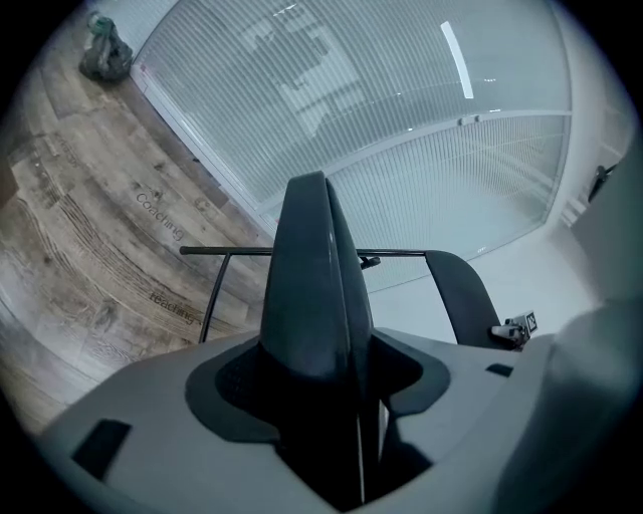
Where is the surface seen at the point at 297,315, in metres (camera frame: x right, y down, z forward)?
(-0.016, 0.038, 0.094)

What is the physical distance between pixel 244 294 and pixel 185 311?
235mm

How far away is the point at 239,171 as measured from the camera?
591mm

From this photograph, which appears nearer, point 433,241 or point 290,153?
point 290,153

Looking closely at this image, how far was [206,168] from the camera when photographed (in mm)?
520

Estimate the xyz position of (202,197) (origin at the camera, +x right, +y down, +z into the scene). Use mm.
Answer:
(-468, -235, 482)

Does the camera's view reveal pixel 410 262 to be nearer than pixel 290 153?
No

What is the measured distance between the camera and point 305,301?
0.097 meters

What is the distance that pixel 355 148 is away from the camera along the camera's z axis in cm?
52.7

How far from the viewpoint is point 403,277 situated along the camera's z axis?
1154 mm

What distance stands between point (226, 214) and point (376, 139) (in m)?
0.696

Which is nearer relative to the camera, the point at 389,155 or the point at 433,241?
the point at 389,155

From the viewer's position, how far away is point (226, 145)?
49.5cm

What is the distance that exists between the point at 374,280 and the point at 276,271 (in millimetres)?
1198

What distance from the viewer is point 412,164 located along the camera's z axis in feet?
1.835

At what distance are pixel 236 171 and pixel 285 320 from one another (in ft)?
2.483

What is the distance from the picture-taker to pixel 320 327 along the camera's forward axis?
0.088 metres
